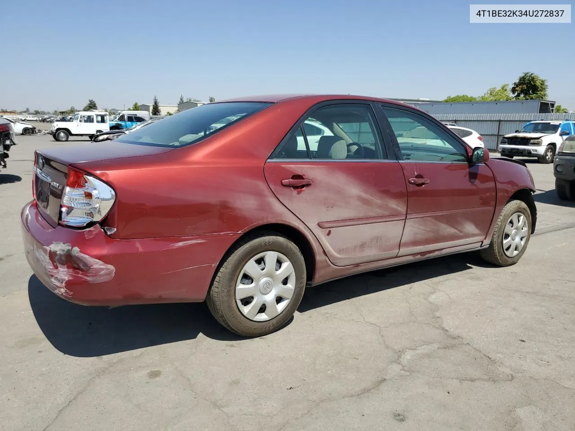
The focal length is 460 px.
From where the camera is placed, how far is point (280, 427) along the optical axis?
89.2 inches

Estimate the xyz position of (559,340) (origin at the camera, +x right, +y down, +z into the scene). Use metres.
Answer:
(1.91, 0.88, 3.26)

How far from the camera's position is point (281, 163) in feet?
10.0

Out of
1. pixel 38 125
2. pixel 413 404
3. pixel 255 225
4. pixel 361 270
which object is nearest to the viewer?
pixel 413 404

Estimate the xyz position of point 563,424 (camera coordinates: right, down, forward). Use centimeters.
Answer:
(140, 106, 235)

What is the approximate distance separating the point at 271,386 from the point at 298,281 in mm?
800

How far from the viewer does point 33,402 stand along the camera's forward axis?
2412 millimetres

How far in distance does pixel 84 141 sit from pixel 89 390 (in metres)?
31.3

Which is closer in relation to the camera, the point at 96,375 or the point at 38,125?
the point at 96,375

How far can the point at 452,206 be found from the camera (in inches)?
159

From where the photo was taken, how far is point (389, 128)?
3.75m

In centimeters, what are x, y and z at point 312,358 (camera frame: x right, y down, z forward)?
(16, 90, 292)

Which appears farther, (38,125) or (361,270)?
(38,125)

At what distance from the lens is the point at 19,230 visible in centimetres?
589

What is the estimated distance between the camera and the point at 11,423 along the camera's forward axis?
7.38 ft

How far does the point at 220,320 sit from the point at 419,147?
7.28 feet

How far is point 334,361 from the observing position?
2.90 metres

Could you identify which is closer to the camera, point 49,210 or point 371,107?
point 49,210

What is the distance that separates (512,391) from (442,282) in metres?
1.85

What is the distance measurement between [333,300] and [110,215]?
2057mm

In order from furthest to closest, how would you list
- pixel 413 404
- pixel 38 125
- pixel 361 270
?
pixel 38 125, pixel 361 270, pixel 413 404

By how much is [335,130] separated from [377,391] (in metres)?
1.88

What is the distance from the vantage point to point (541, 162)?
747 inches
